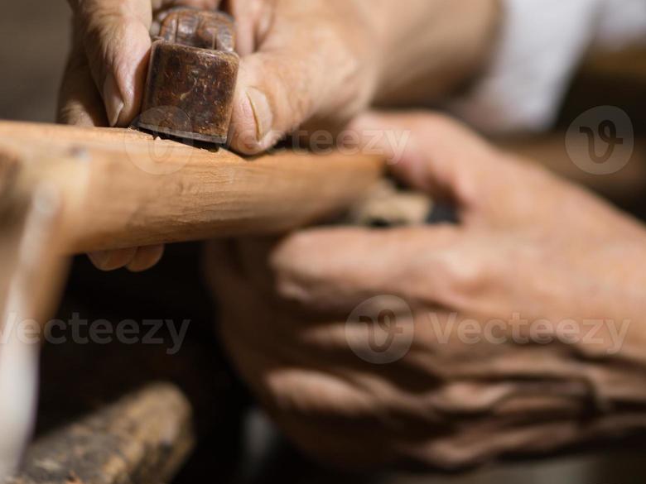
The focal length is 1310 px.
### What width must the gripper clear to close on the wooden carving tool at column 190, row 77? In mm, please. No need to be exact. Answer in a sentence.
That'd be about 28 mm.

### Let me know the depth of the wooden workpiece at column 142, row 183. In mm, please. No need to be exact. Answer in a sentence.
I'd say 366 mm.

